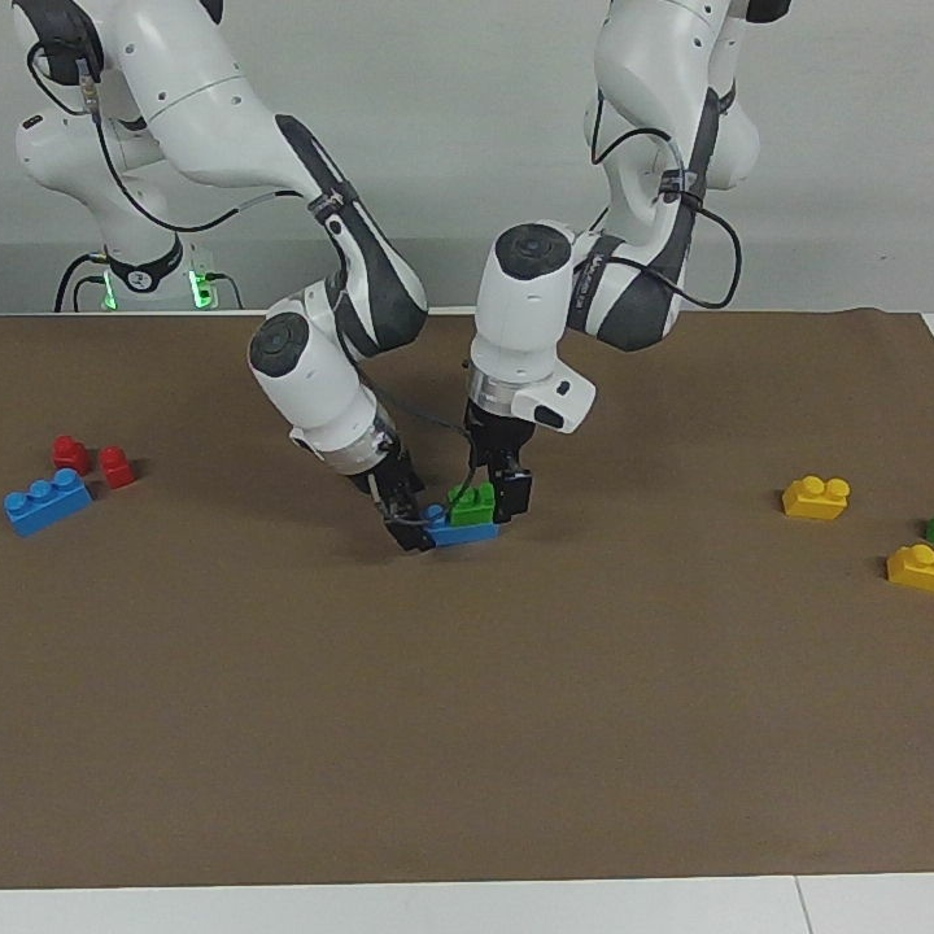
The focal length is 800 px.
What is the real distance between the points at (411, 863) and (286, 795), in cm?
14.5
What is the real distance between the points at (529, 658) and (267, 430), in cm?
46.7
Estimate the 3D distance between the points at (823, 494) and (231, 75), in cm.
84.5
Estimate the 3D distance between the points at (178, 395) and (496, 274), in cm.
58.1
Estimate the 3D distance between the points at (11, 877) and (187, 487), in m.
0.473
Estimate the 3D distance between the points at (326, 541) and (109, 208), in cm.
61.3
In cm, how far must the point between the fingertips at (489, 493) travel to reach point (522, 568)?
10.3
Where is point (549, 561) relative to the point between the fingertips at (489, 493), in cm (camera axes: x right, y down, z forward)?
7.7, 8.5, 2.0
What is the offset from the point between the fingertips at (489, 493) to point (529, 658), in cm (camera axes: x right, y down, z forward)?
4.0, 18.9, -5.7
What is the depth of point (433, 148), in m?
1.725
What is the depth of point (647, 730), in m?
0.876
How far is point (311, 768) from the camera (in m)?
0.843
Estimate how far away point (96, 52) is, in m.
0.783
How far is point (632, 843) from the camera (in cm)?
80.4
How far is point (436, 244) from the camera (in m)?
1.933
